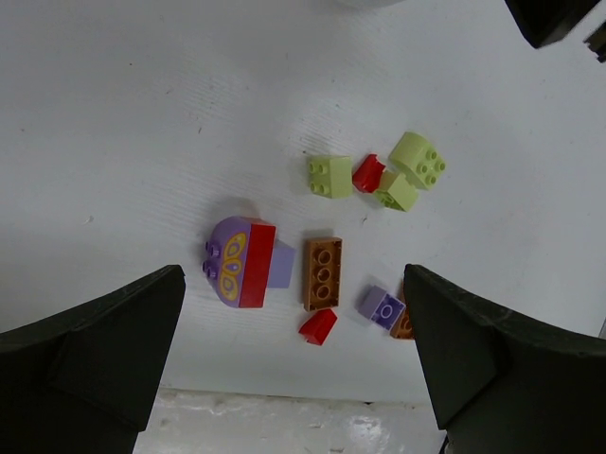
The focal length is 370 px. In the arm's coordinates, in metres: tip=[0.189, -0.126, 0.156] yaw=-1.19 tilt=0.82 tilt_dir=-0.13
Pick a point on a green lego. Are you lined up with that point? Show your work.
Green lego: at (415, 156)
Going straight down, the gripper lands at: (206, 220)
Error right in the picture ≈ 0.184 m
Error up in the picture ≈ 0.046 m
Picture right, in the arm's axes = (cos(yaw), sin(yaw)) = (cos(-1.19), sin(-1.19)) = (0.372, -0.928)
Picture up, in the arm's axes = (-sin(yaw), cos(yaw)) = (0.928, 0.372)
Move = error right * picture right + error up * picture up = 0.184 * (0.372, -0.928) + 0.046 * (0.928, 0.372) = (0.111, -0.154) m
Target = tip + move = (0.189, -0.126) + (0.111, -0.154) = (0.300, -0.280) m
Length of the move = sqrt(0.111^2 + (-0.154)^2) = 0.190 m
Lined up (within 0.02 m)? 0.190 >= 0.02, so no
